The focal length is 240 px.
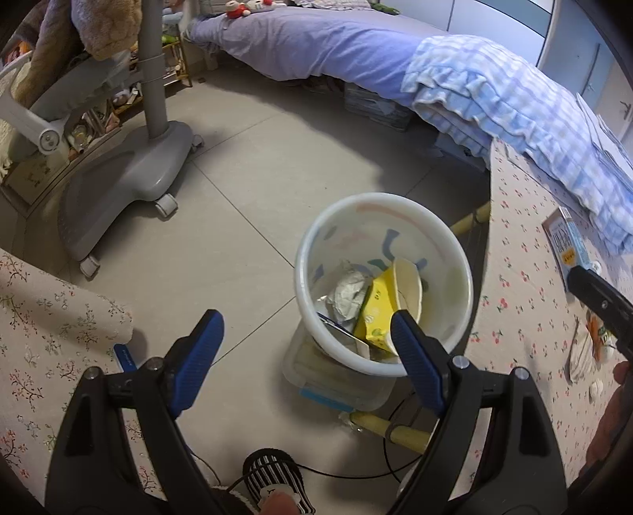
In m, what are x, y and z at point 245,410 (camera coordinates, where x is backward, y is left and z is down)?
(-0.402, 0.123, 0.323)

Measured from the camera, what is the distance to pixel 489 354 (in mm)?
168

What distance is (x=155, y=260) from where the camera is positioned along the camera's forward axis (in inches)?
21.74

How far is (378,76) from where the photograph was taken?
51.9cm

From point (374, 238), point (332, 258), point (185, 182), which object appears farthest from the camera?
point (185, 182)

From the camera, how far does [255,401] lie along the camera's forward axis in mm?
411

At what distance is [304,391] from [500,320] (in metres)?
0.28

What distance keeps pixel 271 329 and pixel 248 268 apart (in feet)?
0.50

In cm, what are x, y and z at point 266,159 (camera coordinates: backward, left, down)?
(-72.5, 12.9, -28.3)

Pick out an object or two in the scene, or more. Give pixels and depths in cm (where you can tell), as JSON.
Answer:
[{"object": "checked blue blanket", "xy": [495, 95]}, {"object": "clear lidded box", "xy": [336, 388]}, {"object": "floor", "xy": [245, 190], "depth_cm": 66.0}, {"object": "yellow wrapper", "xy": [374, 313], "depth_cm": 30.2}, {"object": "white bin", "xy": [305, 258], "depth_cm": 21.4}, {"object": "bed", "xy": [317, 44], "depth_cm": 57.3}]

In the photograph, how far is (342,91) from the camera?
2.972 feet

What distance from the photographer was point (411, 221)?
0.27m

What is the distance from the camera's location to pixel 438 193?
68.0 cm

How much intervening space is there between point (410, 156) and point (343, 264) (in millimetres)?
606

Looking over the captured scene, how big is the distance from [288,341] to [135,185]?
58.5 centimetres

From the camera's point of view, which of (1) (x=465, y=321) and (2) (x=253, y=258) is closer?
(1) (x=465, y=321)

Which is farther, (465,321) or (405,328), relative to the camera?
(465,321)

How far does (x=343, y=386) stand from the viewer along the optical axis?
0.32 m
